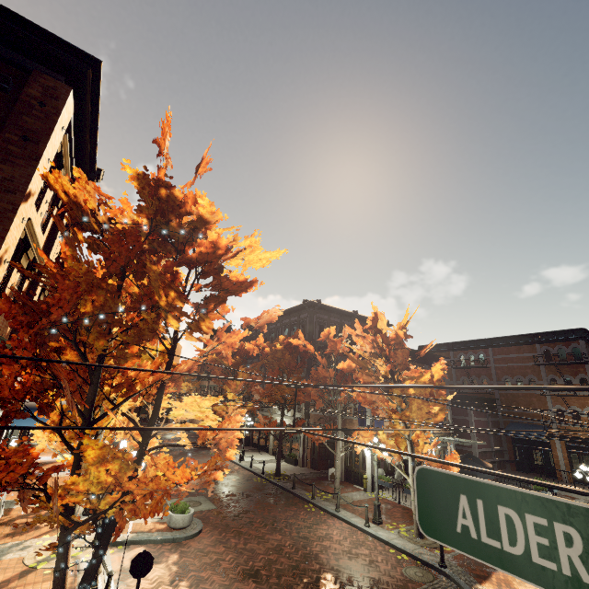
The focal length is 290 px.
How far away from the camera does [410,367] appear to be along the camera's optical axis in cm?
1509

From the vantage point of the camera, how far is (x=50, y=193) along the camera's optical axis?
32.6 ft

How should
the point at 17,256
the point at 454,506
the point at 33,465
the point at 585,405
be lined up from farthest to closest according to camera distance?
the point at 585,405
the point at 17,256
the point at 33,465
the point at 454,506

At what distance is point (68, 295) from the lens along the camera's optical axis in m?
5.07

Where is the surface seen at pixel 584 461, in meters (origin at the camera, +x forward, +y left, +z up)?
(23.08, -22.75, -13.09)

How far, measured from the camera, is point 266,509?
15.1 metres

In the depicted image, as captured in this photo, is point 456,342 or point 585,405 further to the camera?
point 456,342

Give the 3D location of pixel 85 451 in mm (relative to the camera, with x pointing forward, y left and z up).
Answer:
(5258, 3738, -2801)

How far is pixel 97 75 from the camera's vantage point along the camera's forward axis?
8656mm

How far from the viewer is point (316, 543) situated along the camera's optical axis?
11.9 meters

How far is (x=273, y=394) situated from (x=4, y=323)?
1608cm

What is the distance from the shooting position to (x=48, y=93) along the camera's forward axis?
7781mm

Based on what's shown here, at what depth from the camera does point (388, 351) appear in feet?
44.0

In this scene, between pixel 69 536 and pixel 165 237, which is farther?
pixel 165 237

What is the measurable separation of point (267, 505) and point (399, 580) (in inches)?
308

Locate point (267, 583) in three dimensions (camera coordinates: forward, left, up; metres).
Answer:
(9.17, 0.85, -8.99)

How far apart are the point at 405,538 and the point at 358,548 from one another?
2343 mm

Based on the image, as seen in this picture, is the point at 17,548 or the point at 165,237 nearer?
the point at 165,237

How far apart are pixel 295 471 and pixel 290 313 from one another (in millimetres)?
14531

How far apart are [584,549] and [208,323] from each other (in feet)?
20.1

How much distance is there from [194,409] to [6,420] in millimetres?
4127

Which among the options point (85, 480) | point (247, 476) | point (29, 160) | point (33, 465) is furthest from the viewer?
point (247, 476)

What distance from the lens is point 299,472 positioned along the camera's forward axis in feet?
73.9
